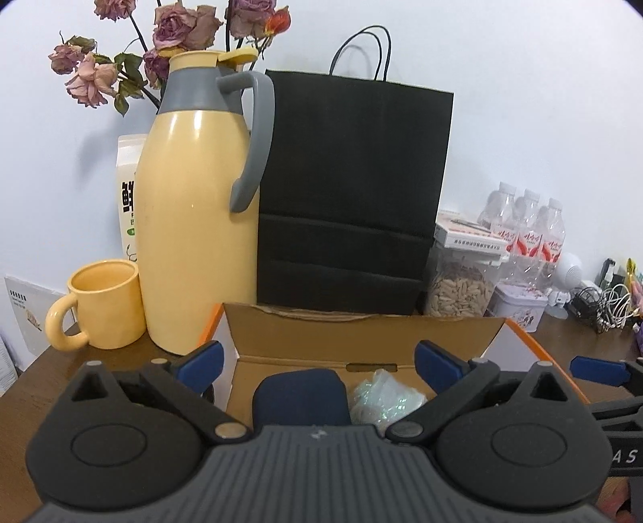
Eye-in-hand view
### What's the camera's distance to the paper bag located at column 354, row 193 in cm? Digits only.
38.2

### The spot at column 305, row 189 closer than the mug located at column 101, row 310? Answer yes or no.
no

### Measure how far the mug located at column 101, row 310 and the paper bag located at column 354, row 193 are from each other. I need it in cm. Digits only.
33.7

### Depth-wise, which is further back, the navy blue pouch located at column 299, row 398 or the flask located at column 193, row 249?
flask

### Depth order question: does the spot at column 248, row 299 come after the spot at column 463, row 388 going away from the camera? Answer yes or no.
yes

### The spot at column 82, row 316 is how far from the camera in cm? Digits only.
25.4

